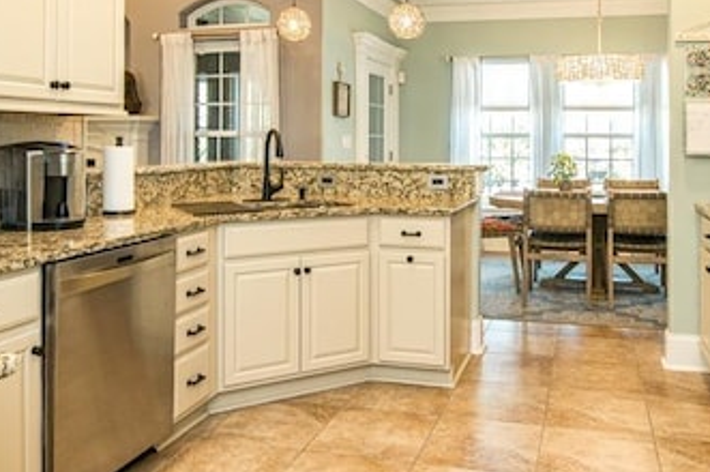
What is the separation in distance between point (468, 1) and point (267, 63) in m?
2.92

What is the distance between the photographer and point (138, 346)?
2.72 m

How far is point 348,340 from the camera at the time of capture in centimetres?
385

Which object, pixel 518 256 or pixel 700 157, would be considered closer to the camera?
pixel 700 157

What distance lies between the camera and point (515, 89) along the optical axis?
27.5ft

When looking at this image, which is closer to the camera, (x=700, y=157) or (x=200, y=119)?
(x=700, y=157)

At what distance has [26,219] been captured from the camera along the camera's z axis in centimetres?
271

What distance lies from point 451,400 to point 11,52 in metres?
2.48

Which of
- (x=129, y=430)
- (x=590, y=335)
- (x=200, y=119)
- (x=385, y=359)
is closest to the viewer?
(x=129, y=430)

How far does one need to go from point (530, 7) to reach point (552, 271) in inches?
112

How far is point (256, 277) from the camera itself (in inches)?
137

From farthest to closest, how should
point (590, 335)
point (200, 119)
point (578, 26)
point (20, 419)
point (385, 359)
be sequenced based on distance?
point (578, 26) → point (200, 119) → point (590, 335) → point (385, 359) → point (20, 419)

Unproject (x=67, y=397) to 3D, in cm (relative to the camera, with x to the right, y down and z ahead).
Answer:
(-90, 50, 238)

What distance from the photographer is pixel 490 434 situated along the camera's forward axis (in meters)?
3.32

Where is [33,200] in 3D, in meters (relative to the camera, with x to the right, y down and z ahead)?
(-1.16, -0.13, 2.71)

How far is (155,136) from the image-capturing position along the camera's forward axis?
250 inches

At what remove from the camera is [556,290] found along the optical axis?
6395 millimetres

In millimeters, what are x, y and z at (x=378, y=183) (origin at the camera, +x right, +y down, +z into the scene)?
(133, -306, 4332)

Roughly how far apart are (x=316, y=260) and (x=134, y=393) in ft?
3.96

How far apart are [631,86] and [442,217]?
203 inches

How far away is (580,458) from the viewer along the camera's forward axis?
3090 mm

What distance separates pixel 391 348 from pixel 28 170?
6.60ft

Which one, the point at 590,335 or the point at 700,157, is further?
the point at 590,335
